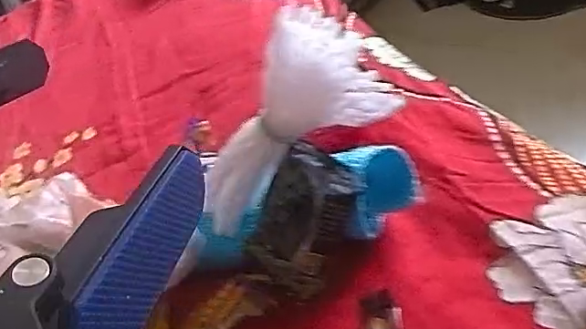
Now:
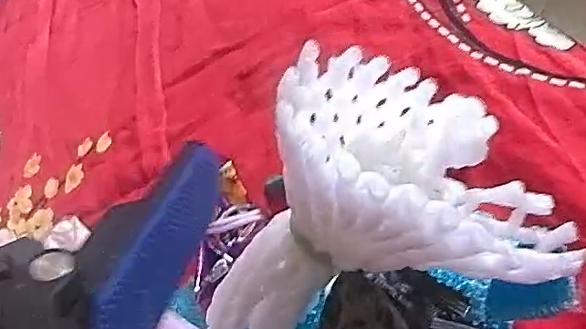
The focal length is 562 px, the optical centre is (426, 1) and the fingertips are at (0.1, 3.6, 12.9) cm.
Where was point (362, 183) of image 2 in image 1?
[308, 49]
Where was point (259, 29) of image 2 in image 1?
[215, 61]
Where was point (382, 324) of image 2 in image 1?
[303, 183]
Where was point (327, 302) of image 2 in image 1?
[273, 178]
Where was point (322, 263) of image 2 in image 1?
[275, 140]
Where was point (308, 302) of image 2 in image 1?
[261, 175]
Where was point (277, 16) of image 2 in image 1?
[230, 54]
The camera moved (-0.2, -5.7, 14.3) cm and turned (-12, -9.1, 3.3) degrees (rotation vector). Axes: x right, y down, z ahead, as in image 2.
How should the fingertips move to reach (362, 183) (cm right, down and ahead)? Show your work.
Same point in image 1: (308, 49)
Lens distortion: small
With the camera's turn undone = (308, 49) rotated by (12, 9.1, -3.3) degrees = (398, -65)
Parallax in y = -65 − 183 = -248 px
Pixels from centre = -65 − 1 = -66 px
Depth = (focal length × move down − pixels from centre × move ahead) / parallax = (562 × (-5.7) − (-66) × 14.3) / (-248) = (-3203.4 − (-943.8)) / (-248) = -2259.6 / (-248) = 9.1 cm
Right of the camera ≈ -1.1 cm
Down from the camera ≈ 3.1 cm
Offset = (right, down, depth) − fingertips = (-1.1, 3.1, 9.1) − (0.1, 3.6, 12.9) = (-1.2, -0.5, -3.8) cm
If I closed now, would that point be between the fingertips? maybe
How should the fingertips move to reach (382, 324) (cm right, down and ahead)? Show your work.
Same point in image 1: (303, 183)
Lens distortion: too large to triangulate
Depth ≈ 13.9 cm
Right of the camera ≈ -1.2 cm
Down from the camera ≈ 9.1 cm
Offset = (right, down, depth) − fingertips = (-1.2, 9.1, 13.9) − (0.1, 3.6, 12.9) = (-1.3, 5.5, 1.0) cm
If I closed now, would that point be between the fingertips? no
